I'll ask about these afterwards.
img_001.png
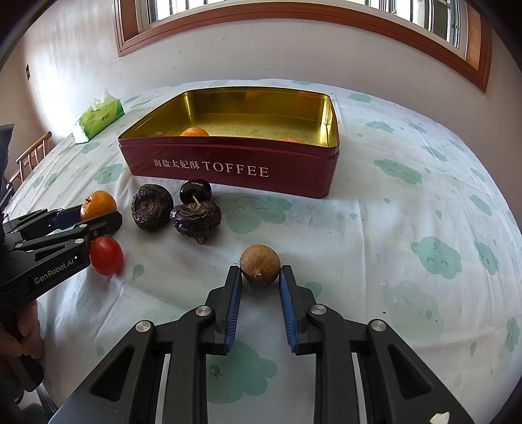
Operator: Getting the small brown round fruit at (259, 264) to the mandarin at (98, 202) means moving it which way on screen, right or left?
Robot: left
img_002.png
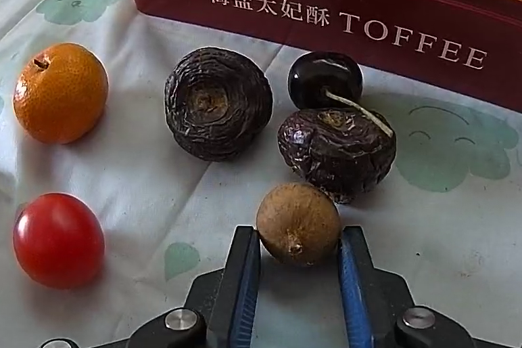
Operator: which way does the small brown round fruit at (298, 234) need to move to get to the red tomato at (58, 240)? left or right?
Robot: left
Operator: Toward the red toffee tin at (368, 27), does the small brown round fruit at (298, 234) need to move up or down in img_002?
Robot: up
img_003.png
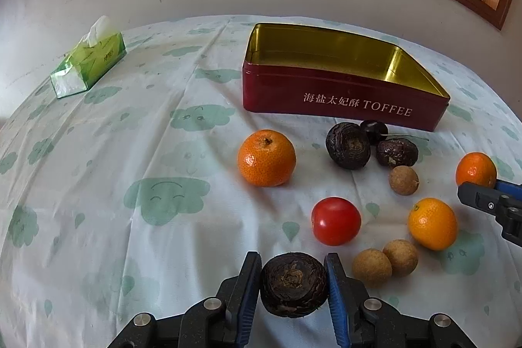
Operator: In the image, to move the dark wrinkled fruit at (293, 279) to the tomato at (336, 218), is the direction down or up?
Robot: up
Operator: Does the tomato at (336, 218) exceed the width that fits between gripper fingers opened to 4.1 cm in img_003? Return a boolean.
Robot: False
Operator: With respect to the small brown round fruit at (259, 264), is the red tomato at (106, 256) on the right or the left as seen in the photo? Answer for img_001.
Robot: left
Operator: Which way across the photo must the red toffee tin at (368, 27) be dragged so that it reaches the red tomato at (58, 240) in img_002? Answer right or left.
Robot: left
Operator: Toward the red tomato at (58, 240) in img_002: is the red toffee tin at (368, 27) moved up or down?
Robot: down
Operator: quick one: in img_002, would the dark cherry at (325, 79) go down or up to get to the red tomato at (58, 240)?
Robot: down
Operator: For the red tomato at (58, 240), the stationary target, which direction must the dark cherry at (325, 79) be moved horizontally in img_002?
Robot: left
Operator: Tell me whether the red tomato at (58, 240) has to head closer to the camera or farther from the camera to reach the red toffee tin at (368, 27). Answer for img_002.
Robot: farther
